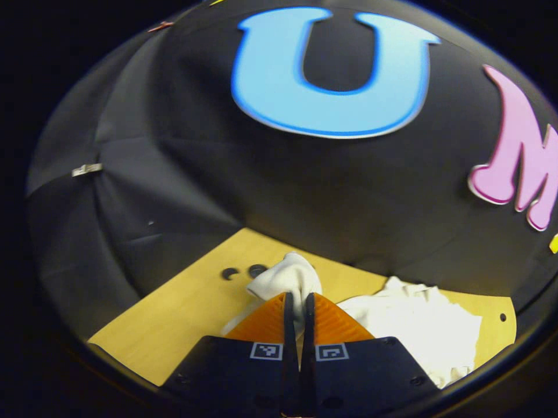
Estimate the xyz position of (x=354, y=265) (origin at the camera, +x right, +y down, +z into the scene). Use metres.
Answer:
(0.184, 0.159, 0.411)

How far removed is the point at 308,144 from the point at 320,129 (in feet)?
0.12

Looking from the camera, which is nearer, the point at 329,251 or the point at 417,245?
the point at 417,245

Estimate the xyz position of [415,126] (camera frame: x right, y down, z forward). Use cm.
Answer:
(18.1, -13.3, 18.0)

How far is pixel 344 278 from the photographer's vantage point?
0.39 m

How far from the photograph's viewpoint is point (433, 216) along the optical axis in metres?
0.23

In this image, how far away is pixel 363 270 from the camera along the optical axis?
0.41 m

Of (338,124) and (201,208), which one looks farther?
(201,208)

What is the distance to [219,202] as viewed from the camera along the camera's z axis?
1.625 ft

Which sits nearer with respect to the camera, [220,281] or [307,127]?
[307,127]

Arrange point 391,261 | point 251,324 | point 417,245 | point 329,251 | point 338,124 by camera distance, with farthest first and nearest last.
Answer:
1. point 329,251
2. point 391,261
3. point 417,245
4. point 338,124
5. point 251,324

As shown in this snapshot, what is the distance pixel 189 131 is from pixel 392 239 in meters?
0.52

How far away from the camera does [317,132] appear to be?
25.3 centimetres

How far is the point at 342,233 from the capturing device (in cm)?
35.8

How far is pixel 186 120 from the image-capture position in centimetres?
36.1

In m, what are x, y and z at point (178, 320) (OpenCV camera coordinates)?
(-0.197, 0.228, 0.249)

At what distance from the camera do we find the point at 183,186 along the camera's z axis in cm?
48.3

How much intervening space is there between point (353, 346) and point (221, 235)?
536mm

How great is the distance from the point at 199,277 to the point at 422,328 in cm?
50.9

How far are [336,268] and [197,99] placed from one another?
55.8cm

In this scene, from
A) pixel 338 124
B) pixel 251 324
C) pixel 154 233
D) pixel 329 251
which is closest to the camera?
pixel 251 324

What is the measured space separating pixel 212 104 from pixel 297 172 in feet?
0.80

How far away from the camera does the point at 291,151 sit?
0.983 feet
